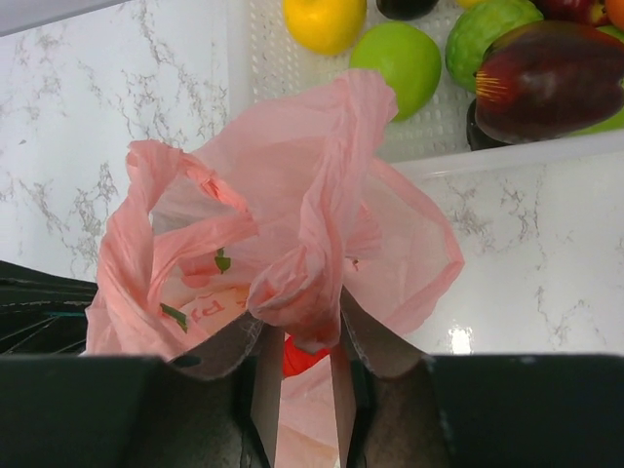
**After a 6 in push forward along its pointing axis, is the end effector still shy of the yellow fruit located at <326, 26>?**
Yes.

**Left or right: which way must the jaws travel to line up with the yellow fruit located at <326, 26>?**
Right.

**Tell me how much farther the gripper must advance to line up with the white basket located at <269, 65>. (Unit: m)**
Approximately 0.258 m.

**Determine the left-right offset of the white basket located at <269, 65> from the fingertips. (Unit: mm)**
33 mm left.

